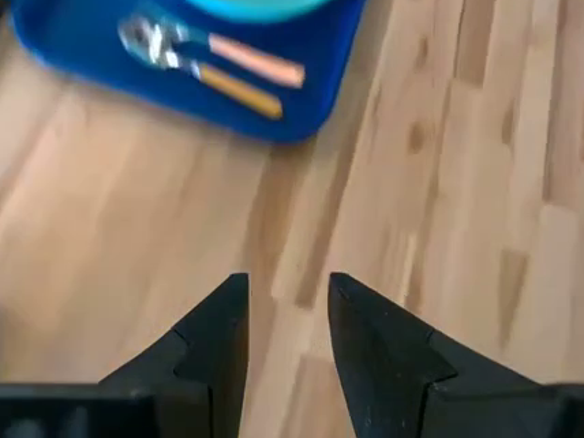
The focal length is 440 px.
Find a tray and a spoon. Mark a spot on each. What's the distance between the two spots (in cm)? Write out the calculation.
Tray: pixel (74, 2), depth ≈ 49.1 cm
Spoon: pixel (146, 42), depth ≈ 47.7 cm
Difference across the image ≈ 10.0 cm
Depth difference = 49.1 - 47.7 = 1.4 cm
Total distance = √(difference across the image² + depth difference²) = √(10.0² + 1.4²) = 10.1 cm
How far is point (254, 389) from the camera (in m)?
0.399
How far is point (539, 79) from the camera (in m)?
0.558
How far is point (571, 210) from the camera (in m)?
0.504
